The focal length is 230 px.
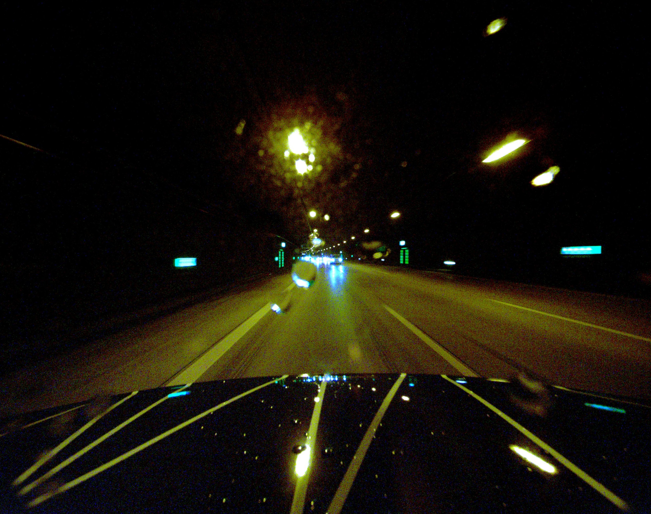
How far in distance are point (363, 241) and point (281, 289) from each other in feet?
134

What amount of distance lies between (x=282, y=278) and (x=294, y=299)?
31.7 feet

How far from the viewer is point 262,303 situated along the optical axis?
861 centimetres

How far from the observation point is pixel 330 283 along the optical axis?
13.8m

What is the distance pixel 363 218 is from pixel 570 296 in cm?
1423

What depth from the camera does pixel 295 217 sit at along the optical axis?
66.5 feet

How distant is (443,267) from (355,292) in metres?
13.4

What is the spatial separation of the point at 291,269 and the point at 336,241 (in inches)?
908

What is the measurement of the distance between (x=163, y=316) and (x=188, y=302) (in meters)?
1.81

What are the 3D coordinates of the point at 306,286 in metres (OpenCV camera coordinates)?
(-1.17, 1.53, 12.83)

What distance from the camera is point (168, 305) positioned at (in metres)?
7.86

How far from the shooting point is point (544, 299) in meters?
7.66

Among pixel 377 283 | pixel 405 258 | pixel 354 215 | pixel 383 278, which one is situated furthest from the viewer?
pixel 405 258

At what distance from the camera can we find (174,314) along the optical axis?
691 cm

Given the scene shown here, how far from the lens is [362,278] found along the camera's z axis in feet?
52.4

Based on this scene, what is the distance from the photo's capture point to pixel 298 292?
10.8 m

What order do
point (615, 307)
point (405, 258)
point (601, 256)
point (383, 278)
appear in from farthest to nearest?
point (405, 258) > point (383, 278) > point (601, 256) > point (615, 307)

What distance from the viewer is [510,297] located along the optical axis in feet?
26.9

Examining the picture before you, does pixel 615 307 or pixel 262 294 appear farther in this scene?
pixel 262 294

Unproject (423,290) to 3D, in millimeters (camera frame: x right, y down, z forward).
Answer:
(4433, 1387, 10458)

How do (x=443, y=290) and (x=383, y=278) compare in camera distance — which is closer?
(x=443, y=290)

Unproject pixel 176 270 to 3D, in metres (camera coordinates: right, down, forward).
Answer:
(-5.65, 0.40, 8.62)
